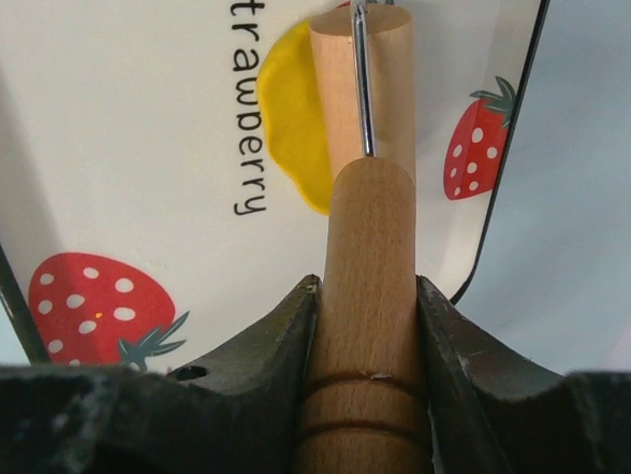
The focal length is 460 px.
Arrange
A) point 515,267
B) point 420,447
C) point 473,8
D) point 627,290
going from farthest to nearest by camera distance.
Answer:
1. point 627,290
2. point 515,267
3. point 473,8
4. point 420,447

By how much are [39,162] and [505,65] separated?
0.766 feet

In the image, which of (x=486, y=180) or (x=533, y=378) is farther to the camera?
(x=486, y=180)

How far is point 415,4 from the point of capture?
0.689 ft

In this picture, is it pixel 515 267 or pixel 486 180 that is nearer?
pixel 486 180

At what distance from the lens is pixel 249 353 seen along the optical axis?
8.7 cm

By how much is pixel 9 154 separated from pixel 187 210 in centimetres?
6.8

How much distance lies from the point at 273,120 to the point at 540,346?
0.472 m

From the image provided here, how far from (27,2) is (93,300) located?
121 millimetres

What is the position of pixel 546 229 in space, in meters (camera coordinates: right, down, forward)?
(0.205, -0.007, 0.389)

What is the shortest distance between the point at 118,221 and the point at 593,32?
30.4 centimetres

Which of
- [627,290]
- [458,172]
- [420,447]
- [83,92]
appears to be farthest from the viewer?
[627,290]

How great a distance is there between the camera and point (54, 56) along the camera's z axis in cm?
16.1

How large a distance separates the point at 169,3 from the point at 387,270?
0.408 ft

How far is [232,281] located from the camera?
0.818ft

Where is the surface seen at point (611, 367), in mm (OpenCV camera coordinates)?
(472, 208, 689)

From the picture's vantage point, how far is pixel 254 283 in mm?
258

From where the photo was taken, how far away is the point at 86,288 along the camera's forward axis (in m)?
0.212

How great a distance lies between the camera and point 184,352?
260mm

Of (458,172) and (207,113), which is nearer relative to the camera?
(207,113)

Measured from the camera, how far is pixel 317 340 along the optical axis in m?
0.115

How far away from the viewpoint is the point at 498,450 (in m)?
0.056

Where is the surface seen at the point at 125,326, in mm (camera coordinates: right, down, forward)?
(-91, 43, 233)
